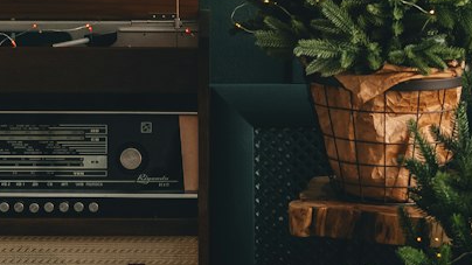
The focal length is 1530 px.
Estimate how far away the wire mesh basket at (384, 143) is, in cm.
288.3
